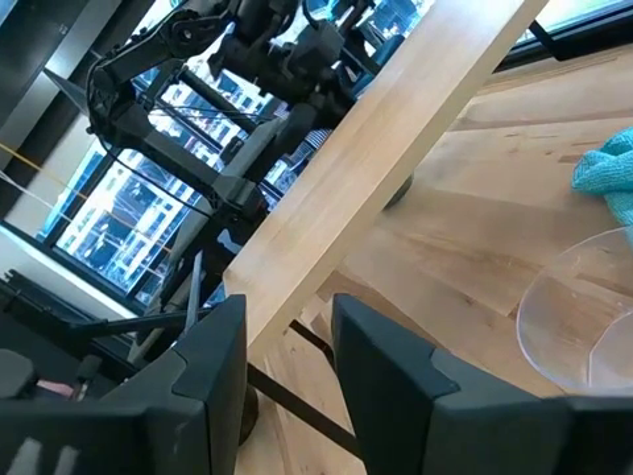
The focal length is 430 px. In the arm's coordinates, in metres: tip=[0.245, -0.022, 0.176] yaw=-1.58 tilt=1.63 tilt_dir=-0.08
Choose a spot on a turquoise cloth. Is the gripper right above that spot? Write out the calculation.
Turquoise cloth: at (621, 170)
Where the gripper would land: below the image
Gap right in the image ≈ 0.153 m
Gap up in the image ≈ 0.167 m
Image right, in the arm's axes = (cos(yaw), sin(yaw)) = (cos(-1.58), sin(-1.58)) = (-0.009, -1.000)
Image up, in the arm's axes = (-sin(yaw), cos(yaw)) = (1.000, -0.009)
Move = gap right × image right + gap up × image up = 0.153 × (-0.009, -1.000) + 0.167 × (1.000, -0.009) = (0.166, -0.155) m
Goal = tip + move = (0.245, -0.022) + (0.166, -0.155) = (0.411, -0.177) m
Distance to move = √(0.166² + (-0.155)²) = 0.227 m
Lined up (within 0.02 m)? 0.227 ≥ 0.02, so no
